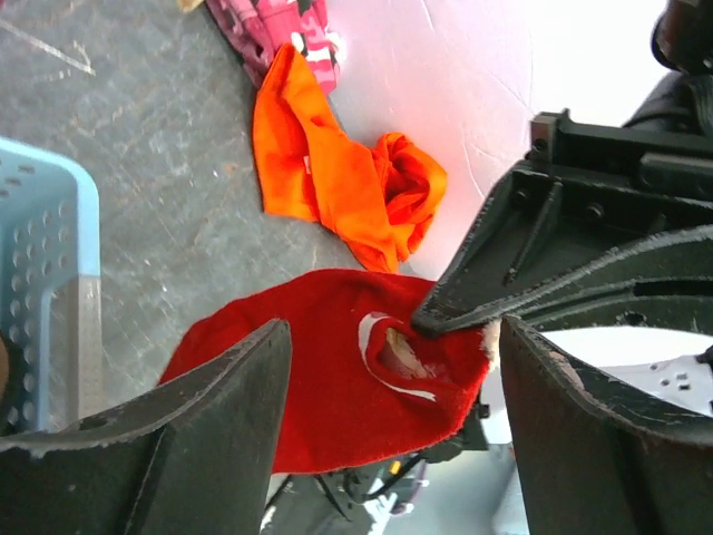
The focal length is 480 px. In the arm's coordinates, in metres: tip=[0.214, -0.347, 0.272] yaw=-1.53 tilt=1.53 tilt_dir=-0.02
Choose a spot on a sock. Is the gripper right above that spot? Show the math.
Sock: pixel (320, 391)
Where the gripper would land: (23, 457)
Offset right in the picture ≈ 0.021 m
Offset up in the picture ≈ -0.002 m
Picture right, in the arm's axes = (cos(yaw), sin(yaw)) = (cos(-1.53), sin(-1.53)) = (0.041, -0.999)
Picture up, in the arm's axes = (-sin(yaw), cos(yaw)) = (0.999, 0.041)
Move = offset right × picture right + offset up × picture up = 0.021 × (0.041, -0.999) + (-0.002) × (0.999, 0.041) = (-0.001, -0.021) m
Target = tip + move = (0.214, -0.347) + (-0.001, -0.021) = (0.213, -0.368) m
Length of the move = √((-0.001)² + (-0.021)²) = 0.021 m
Lined up (within 0.02 m)? 0.021 ≥ 0.02, so no
